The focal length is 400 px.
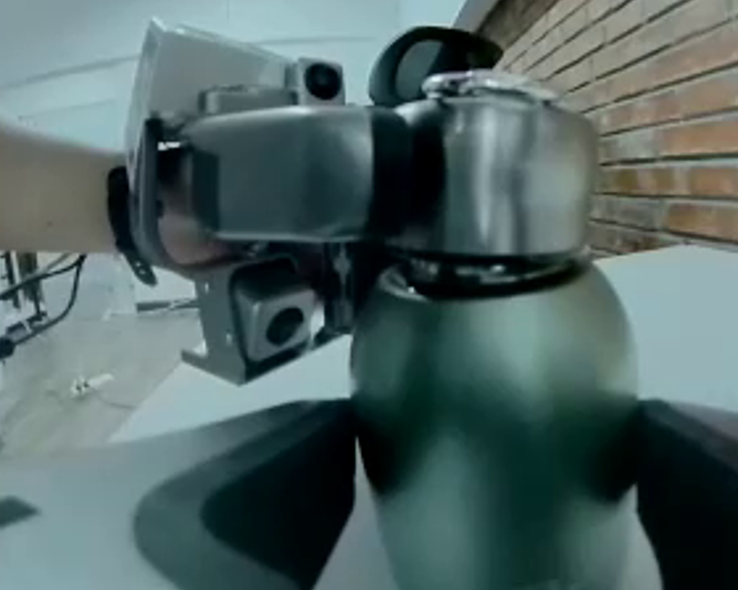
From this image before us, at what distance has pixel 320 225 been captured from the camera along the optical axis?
8.3cm

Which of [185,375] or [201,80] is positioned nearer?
[201,80]

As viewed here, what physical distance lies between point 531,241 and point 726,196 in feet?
1.751

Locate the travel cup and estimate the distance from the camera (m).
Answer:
(496, 459), 0.072 m

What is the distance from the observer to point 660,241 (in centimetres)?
53.2

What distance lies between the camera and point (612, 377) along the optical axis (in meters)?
0.070

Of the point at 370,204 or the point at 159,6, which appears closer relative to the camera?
the point at 370,204

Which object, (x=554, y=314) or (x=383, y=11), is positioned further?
(x=383, y=11)

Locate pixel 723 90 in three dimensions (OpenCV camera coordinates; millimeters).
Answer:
(438, -243, 327)

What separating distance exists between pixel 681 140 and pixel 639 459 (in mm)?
581

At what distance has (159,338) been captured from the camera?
9.238ft

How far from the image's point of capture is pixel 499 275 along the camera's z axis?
0.226ft

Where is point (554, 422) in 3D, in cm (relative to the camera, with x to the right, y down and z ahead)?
(3.3, 2.5, 6.9)

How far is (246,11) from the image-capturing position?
2744 millimetres

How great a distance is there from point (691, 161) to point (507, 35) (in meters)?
0.868

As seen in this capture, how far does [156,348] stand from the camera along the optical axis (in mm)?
2647

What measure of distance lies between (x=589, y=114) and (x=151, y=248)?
0.811 m

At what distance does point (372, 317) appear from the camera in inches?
3.40
